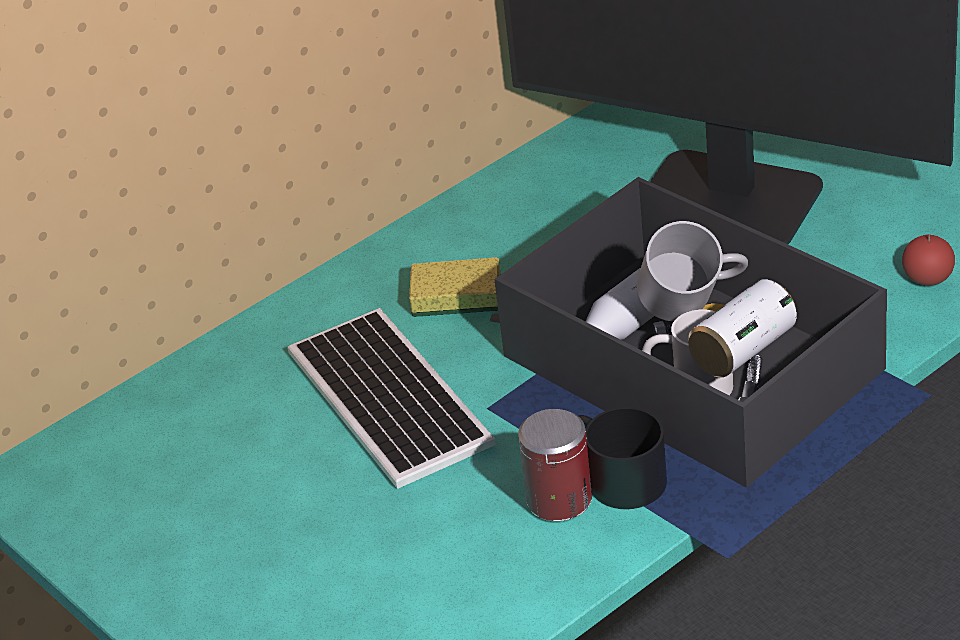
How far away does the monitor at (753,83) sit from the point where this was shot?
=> around 2.78 metres
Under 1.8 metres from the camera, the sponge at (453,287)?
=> no
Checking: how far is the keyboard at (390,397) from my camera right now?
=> around 2.66 metres
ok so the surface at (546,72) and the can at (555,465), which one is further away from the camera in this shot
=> the surface at (546,72)
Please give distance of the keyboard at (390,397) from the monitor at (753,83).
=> around 0.61 metres
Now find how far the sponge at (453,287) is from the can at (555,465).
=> around 0.43 metres
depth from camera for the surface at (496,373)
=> around 2.70 metres
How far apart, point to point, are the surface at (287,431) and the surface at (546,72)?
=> around 0.62 metres
